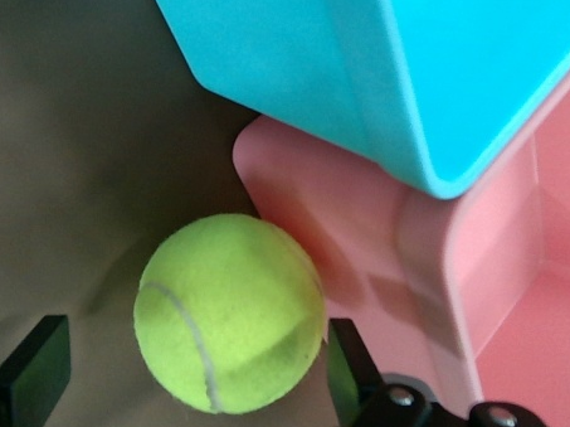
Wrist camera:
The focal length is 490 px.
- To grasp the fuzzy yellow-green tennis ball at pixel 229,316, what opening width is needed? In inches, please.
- ~2.5 in.
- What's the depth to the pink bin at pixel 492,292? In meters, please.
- ~0.377 m.
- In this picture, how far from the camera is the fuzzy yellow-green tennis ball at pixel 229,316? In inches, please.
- ~5.7 in.
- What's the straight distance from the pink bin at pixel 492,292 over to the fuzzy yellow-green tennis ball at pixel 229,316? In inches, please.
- ~12.3 in.
